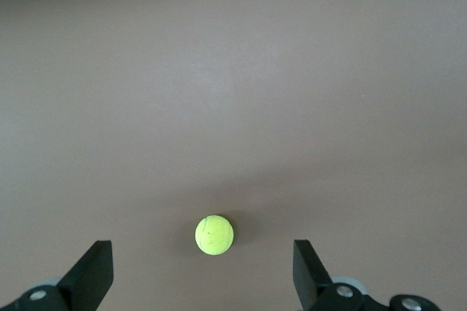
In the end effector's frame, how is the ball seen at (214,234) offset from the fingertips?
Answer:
Left by 0.6 centimeters, then down by 13.9 centimeters, then forward by 33.2 centimeters
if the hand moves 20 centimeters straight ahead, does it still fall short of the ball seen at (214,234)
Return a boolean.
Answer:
True
